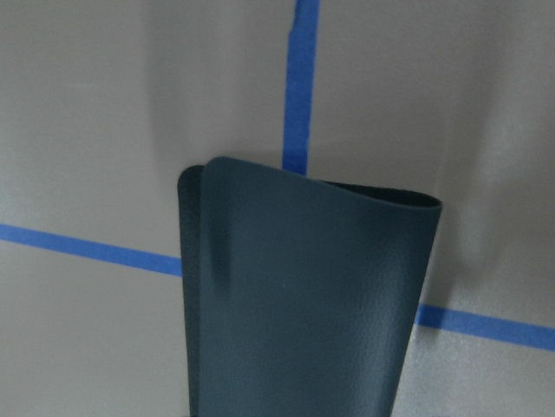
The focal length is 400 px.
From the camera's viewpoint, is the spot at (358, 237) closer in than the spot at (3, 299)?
yes
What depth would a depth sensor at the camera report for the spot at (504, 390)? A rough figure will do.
about 6 inches
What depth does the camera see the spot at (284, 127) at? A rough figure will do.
about 6 inches
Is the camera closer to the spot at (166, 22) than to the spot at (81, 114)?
yes
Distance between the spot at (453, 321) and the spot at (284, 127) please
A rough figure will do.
about 4 inches
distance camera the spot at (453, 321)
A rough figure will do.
about 6 inches
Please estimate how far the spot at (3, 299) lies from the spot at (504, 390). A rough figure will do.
about 11 inches
